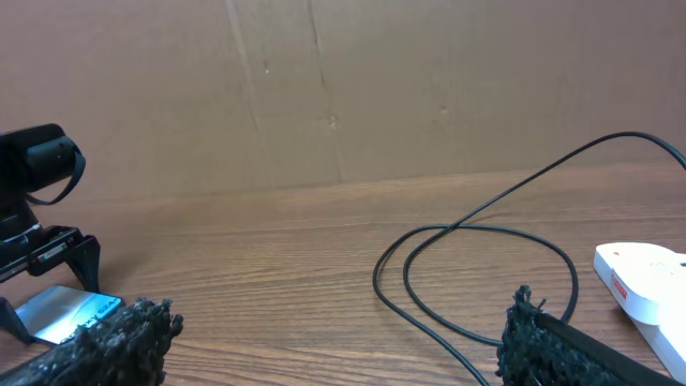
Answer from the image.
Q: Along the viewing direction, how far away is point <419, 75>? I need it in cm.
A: Roughly 55.5 centimetres.
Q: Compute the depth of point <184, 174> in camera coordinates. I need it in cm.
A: It's 74.5 centimetres away.
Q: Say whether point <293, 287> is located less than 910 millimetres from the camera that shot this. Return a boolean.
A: True
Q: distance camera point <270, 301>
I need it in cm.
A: The depth is 39.4 centimetres.
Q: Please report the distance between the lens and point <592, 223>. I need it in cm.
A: I'd say 41.4 centimetres.
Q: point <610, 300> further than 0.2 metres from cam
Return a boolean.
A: True
